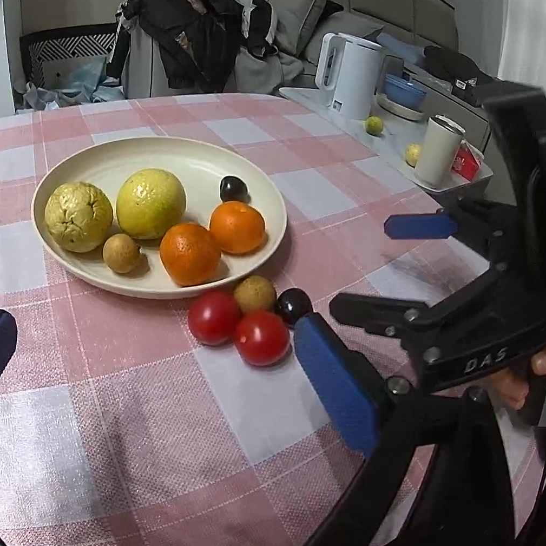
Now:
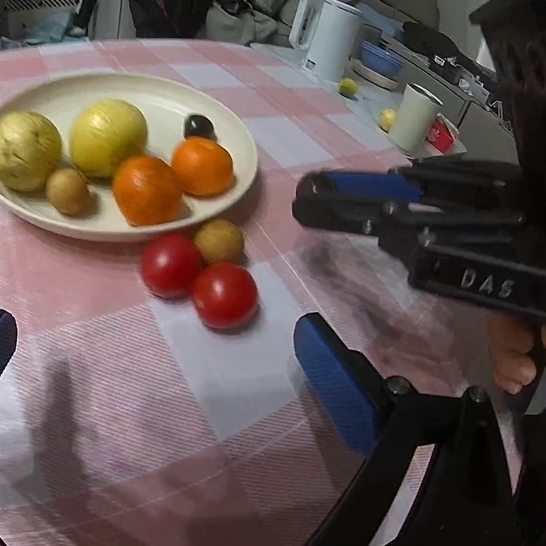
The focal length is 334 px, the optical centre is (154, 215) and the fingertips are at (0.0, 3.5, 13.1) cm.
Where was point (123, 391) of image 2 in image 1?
[170, 424]
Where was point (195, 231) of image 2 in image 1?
[233, 287]
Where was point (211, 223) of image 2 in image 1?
[248, 278]
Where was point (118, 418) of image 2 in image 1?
[164, 446]
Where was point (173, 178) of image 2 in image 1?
[213, 241]
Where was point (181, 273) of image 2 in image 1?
[222, 324]
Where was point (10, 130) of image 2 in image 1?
[66, 200]
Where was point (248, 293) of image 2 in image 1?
[281, 336]
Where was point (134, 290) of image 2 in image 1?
[181, 340]
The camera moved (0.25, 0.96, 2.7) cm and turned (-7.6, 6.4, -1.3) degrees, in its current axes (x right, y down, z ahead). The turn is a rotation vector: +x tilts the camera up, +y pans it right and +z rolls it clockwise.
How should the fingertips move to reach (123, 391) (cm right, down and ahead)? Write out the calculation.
In image 1: (170, 424)
Lens distortion: too large to triangulate
Depth ≈ 12.9 cm
Right of the camera ≈ -1.3 cm
Down from the camera ≈ 7.6 cm
Offset = (right, down, depth) - fingertips = (-1.3, 7.6, 12.9) - (0.0, 3.5, 13.1) = (-1.3, 4.1, -0.2) cm
Between the fingers? no
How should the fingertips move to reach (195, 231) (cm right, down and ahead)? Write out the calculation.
In image 1: (233, 287)
Lens distortion: too large to triangulate
Depth ≈ 17.6 cm
Right of the camera = (x - centre x) × depth / focal length = (195 - 154) × 17.6 / 334 = 2.2 cm
Down from the camera = (y - centre y) × depth / focal length = (231 - 215) × 17.6 / 334 = 0.8 cm
Offset = (right, down, depth) - fingertips = (2.2, 0.8, 17.6) - (0.0, 3.5, 13.1) = (2.2, -2.7, 4.5) cm
Between the fingers? no
